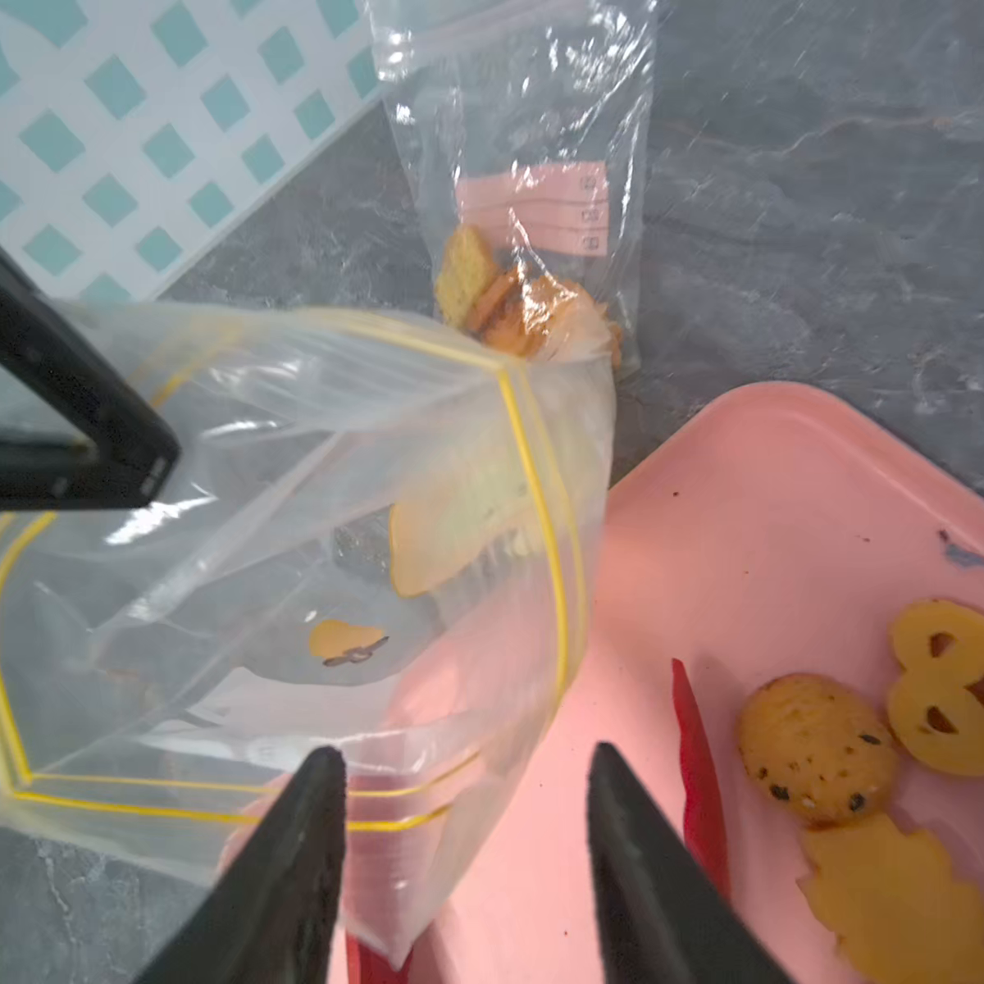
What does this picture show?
A gripper is over a pink tray holding orange-yellow biscuit-like pieces and a red chilli-like item, with clear plastic bags beside it on a dark grey marbled surface.
What vertical jog, in the tool frame, puts the fingertips in line with the leaf-shaped biscuit at 903,903? [inches] No need to be exact. Number only. Positive means down.
3
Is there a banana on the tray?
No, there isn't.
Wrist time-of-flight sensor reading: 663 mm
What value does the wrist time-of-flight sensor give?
663 mm.
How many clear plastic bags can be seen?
Two.
